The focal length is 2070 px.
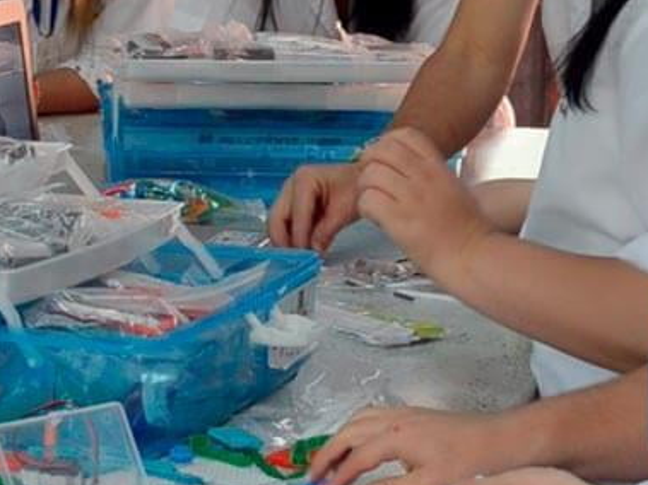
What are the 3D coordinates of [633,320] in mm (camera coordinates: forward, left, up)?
(1560, -231, -58)

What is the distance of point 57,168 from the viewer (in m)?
1.90

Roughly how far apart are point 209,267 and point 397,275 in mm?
382

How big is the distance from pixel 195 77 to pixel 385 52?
234mm

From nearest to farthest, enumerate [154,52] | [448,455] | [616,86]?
[448,455]
[616,86]
[154,52]

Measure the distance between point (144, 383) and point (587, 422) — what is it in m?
0.32

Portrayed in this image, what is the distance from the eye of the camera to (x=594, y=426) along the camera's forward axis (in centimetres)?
149

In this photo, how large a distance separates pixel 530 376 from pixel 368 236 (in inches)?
20.6

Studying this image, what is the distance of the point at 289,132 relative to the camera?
238cm

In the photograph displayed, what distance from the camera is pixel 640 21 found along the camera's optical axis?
5.43 ft

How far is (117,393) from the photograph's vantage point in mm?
1486

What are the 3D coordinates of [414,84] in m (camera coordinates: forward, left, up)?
(2.26, -0.10, 0.17)

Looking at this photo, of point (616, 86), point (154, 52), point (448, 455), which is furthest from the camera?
point (154, 52)

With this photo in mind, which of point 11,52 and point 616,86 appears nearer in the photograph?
point 616,86

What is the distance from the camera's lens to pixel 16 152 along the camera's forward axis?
1.86 meters

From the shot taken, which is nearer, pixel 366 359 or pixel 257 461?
pixel 257 461

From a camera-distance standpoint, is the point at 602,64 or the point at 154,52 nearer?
the point at 602,64

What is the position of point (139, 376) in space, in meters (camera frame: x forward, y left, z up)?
(1.49, 0.13, -0.10)

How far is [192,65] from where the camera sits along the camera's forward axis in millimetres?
2315

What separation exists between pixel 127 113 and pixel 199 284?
702 mm

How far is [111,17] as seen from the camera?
331 centimetres

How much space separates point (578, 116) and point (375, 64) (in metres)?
0.61

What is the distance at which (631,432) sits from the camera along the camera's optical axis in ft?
4.88
